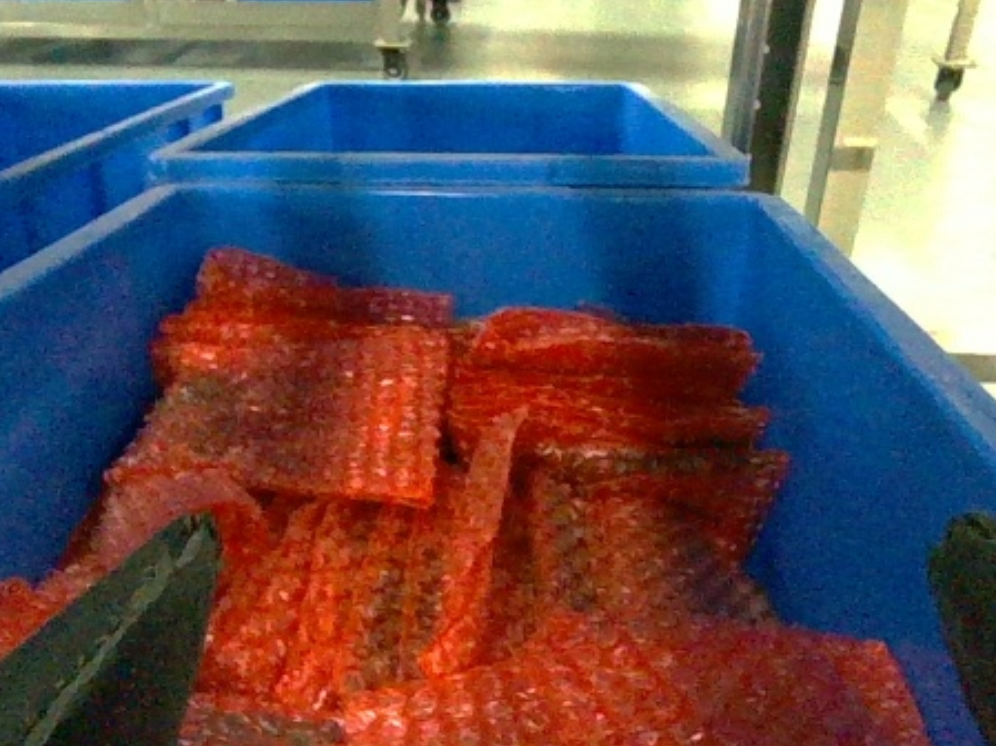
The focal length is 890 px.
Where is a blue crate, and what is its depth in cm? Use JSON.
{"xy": [336, 132], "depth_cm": 92.8}
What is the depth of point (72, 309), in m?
0.38
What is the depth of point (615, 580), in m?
0.34
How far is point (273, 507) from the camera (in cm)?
34.8
